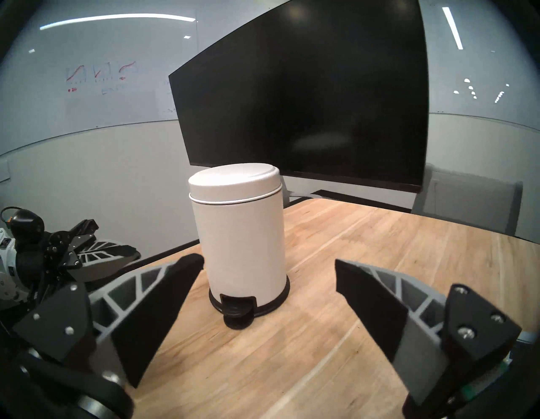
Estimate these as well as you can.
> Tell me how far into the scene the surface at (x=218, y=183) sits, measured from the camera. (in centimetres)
Approximately 29.6 cm.
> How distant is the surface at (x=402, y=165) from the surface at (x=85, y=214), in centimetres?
Approximately 191.7 cm.
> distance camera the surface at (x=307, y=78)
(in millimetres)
Approximately 371 mm.
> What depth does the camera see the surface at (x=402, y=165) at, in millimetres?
Approximately 317 mm.
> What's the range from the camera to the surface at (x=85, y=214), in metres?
Approximately 1.370 m.
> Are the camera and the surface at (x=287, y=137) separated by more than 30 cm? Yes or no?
Yes.
